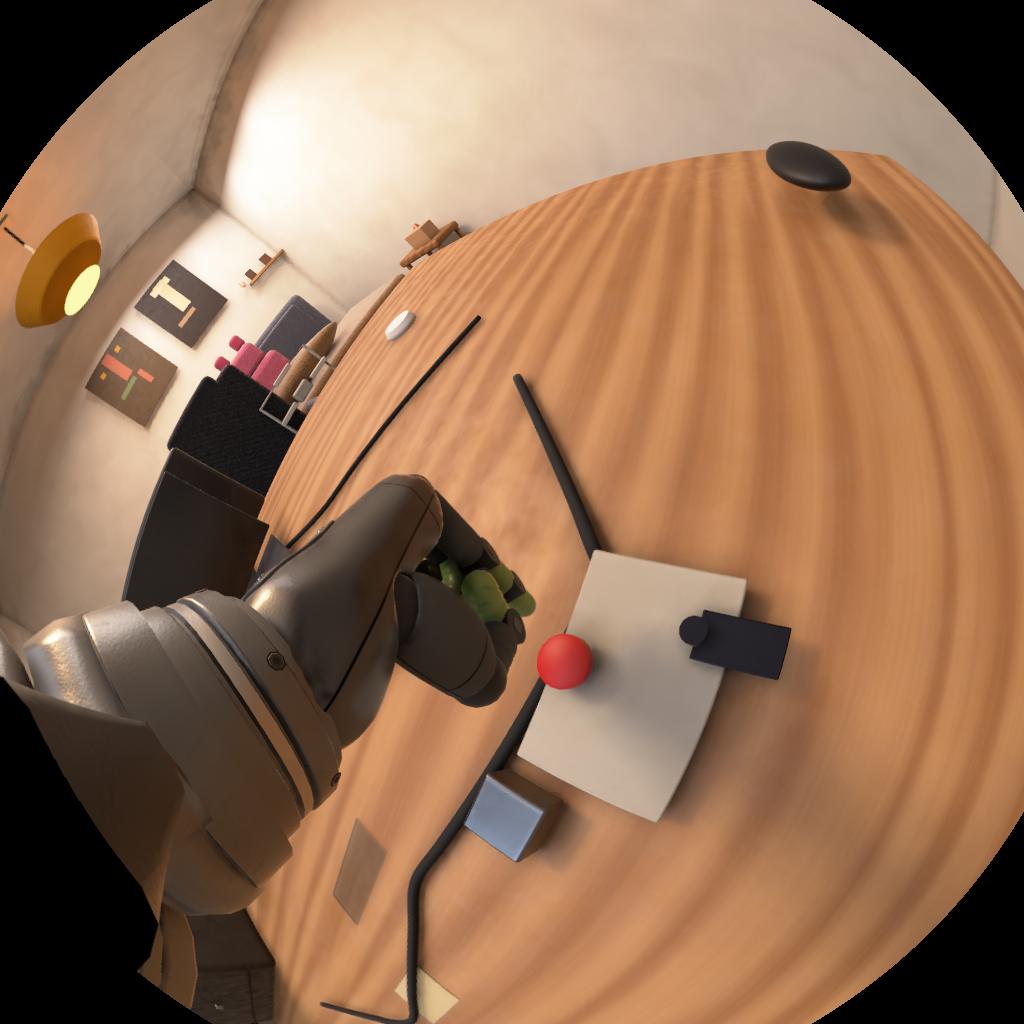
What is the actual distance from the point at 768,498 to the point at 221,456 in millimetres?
1710

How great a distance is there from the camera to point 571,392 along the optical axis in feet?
1.180

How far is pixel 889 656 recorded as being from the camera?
0.117m

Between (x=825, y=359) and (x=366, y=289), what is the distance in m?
3.732

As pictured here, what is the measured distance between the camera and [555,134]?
1.115 metres

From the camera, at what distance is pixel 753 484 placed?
8.58 inches

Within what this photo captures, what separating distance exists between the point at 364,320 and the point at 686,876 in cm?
246.6

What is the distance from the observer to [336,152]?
52.85 inches

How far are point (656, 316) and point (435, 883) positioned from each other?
24.78 inches

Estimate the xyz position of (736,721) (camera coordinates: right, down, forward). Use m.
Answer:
(0.138, 0.129, 0.164)

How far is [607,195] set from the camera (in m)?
0.571

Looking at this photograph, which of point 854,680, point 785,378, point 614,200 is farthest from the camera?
point 614,200

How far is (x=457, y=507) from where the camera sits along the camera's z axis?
1.259 ft

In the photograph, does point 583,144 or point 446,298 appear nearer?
point 446,298

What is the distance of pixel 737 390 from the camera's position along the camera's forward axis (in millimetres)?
251

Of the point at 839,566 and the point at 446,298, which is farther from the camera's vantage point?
the point at 446,298

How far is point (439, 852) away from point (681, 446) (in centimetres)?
41.0

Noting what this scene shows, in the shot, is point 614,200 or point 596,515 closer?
point 596,515

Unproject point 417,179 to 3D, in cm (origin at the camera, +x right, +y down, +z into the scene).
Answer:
(-62.4, -219.5, 157.6)

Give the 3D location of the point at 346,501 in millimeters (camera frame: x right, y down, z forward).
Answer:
(-275, -17, 552)

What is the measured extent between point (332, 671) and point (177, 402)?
3.698 m

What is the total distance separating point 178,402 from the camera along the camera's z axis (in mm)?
2086

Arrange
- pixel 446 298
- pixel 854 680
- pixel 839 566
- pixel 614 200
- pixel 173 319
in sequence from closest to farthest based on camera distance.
pixel 854 680, pixel 839 566, pixel 614 200, pixel 446 298, pixel 173 319
